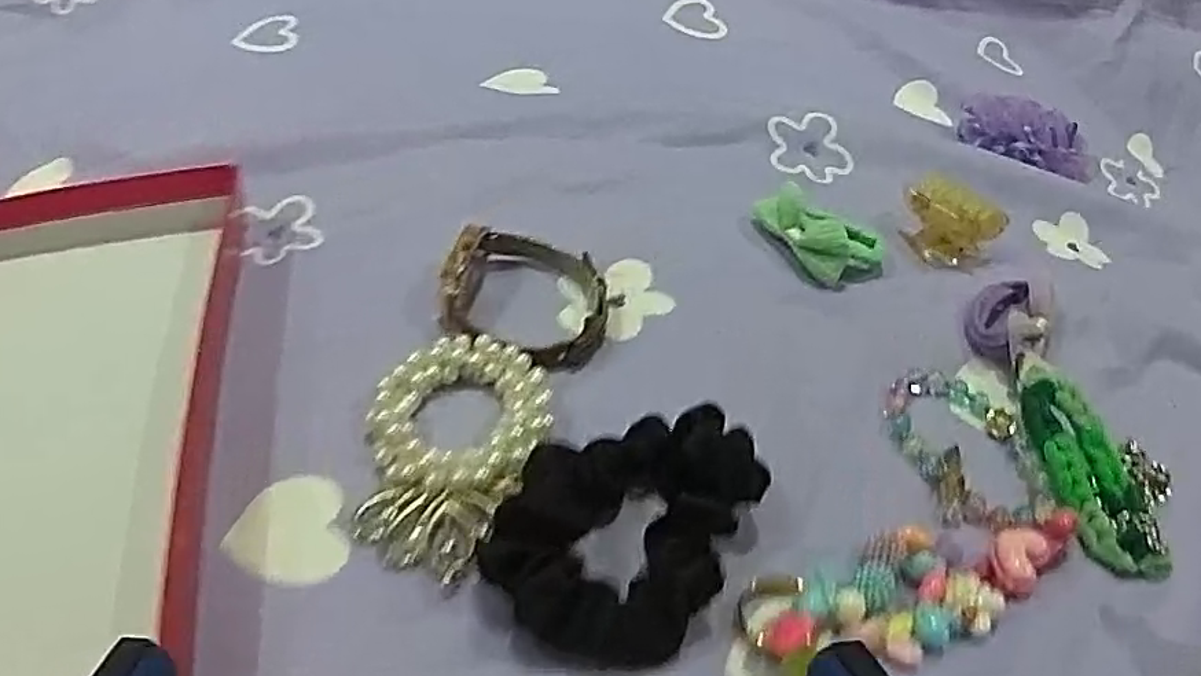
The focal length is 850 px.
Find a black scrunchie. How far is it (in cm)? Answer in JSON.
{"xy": [531, 573], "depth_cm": 20.4}
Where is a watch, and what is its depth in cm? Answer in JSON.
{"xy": [531, 257], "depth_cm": 31.7}
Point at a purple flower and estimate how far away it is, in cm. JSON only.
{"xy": [1025, 133], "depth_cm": 36.7}
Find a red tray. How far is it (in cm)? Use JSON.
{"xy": [202, 451], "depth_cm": 24.1}
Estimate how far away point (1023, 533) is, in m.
0.218
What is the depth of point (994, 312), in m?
0.295
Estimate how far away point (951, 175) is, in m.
0.363
